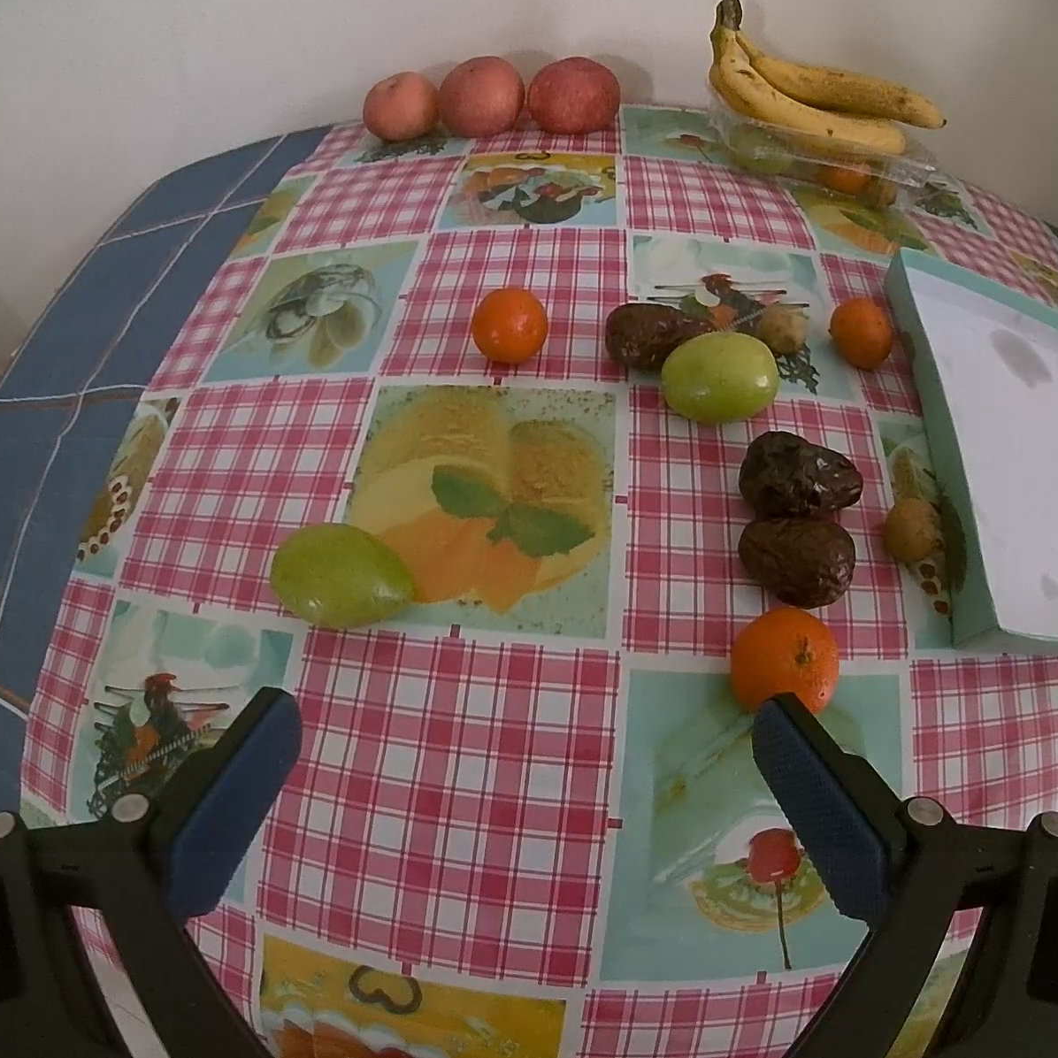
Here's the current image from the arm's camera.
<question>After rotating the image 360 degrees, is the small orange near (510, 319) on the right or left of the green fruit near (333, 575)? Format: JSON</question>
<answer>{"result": "right"}</answer>
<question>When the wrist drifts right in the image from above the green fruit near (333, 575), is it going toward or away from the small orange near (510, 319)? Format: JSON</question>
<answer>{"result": "toward"}</answer>
